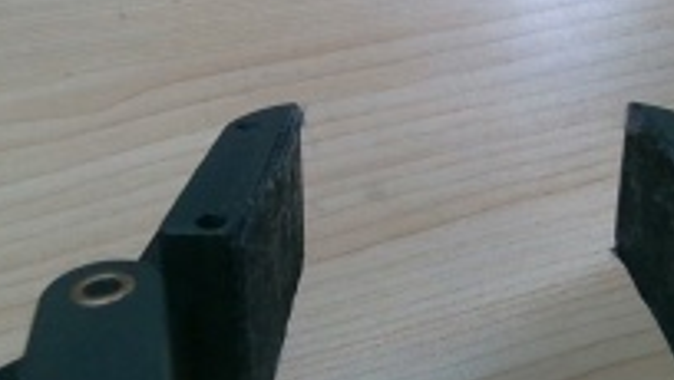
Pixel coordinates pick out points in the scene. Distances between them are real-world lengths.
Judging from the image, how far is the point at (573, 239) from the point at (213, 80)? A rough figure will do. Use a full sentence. The distance separating the point at (573, 239) and the point at (213, 80) is roughly 12 cm.
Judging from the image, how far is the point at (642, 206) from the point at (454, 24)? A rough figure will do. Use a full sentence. The distance separating the point at (642, 206) and the point at (454, 24) is roughly 15 cm.
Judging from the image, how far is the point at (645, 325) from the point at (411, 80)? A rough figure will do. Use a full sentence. The distance separating the point at (645, 325) and the point at (411, 80) is roughly 10 cm.
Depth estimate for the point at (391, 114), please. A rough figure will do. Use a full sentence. The point at (391, 114) sits 21 cm from the camera.
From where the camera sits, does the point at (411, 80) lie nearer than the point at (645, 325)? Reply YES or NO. NO.
